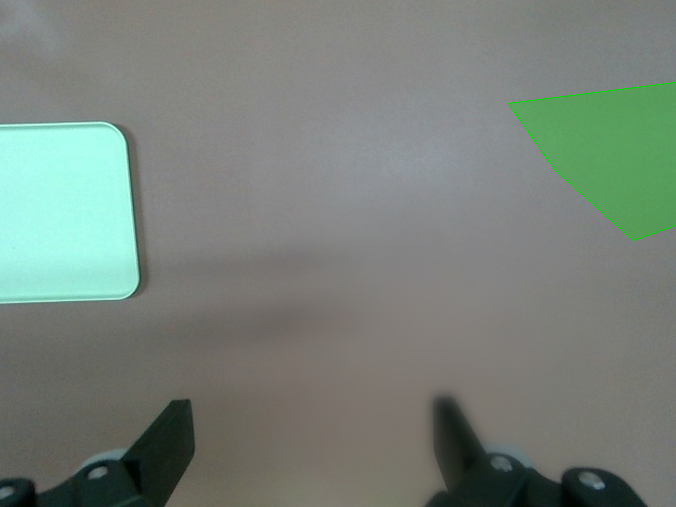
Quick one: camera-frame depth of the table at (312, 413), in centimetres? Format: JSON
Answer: {"value_cm": 66.4}
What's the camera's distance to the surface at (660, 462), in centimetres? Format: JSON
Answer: {"value_cm": 67.9}
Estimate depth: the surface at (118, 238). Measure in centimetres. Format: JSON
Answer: {"value_cm": 62.0}
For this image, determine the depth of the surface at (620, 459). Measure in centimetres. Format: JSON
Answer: {"value_cm": 67.8}
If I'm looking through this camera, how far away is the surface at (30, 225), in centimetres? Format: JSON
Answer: {"value_cm": 61.7}
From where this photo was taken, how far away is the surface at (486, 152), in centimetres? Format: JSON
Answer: {"value_cm": 60.6}
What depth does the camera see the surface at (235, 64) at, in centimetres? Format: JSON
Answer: {"value_cm": 58.7}
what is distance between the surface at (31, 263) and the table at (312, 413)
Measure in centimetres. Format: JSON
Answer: {"value_cm": 49.8}
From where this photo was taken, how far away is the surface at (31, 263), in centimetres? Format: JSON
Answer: {"value_cm": 62.5}
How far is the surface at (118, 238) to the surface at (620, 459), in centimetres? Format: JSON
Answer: {"value_cm": 89.0}
